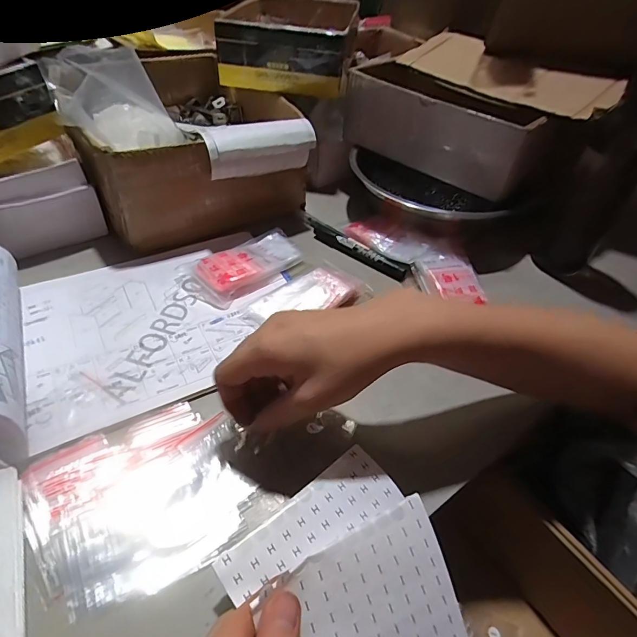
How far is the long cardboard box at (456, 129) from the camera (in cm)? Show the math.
Edges: (346, 90), (539, 162)
True size ≈ 26.6 cm
Size in pixels = √((539 - 346)² + (162 - 90)²) = 206 px
Focal length ≈ 400 px
Depth = focal length · true size / size in pixels = 400 · 26.6 / 206 = 51.7 cm
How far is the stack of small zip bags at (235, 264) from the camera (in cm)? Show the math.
Edges: (191, 295), (287, 237)
True size ≈ 12.9 cm
Size in pixels = √((287 - 191)² + (295 - 237)²) = 112 px
Depth = focal length · true size / size in pixels = 400 · 12.9 / 112 = 46.1 cm
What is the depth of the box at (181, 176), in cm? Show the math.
Edges: (82, 168), (306, 170)
True size ≈ 31.4 cm
Size in pixels = √((306 - 82)² + (170 - 168)²) = 224 px
Depth = focal length · true size / size in pixels = 400 · 31.4 / 224 = 56.1 cm
